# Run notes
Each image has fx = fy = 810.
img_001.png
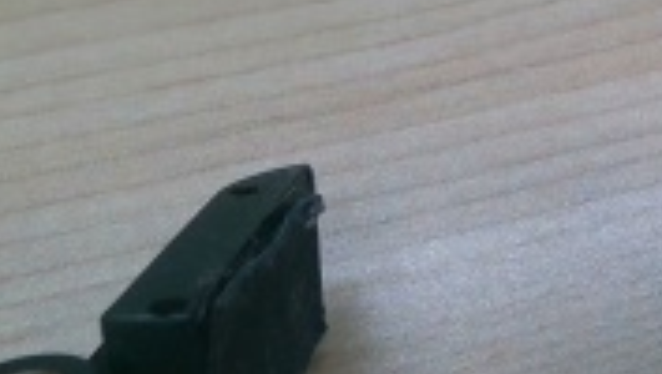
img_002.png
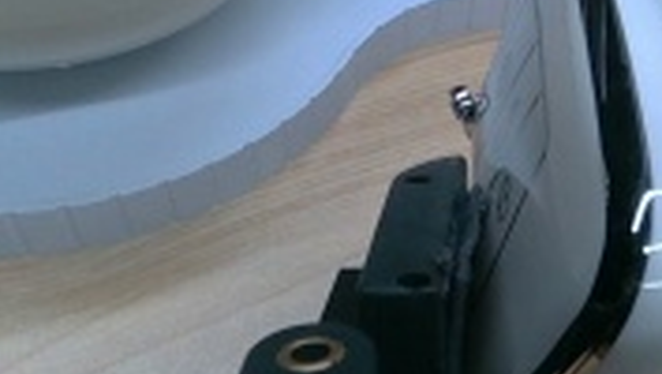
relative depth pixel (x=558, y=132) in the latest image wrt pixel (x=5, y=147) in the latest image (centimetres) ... -11.3
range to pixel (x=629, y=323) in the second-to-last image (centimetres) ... 10.1
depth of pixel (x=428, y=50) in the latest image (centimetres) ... 22.8
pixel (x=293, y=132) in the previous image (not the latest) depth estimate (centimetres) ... 12.4
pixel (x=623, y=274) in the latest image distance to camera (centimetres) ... 6.3
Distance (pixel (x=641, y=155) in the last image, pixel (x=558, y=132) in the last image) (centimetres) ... 1.3
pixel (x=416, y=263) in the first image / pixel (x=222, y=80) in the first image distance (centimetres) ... 4.4
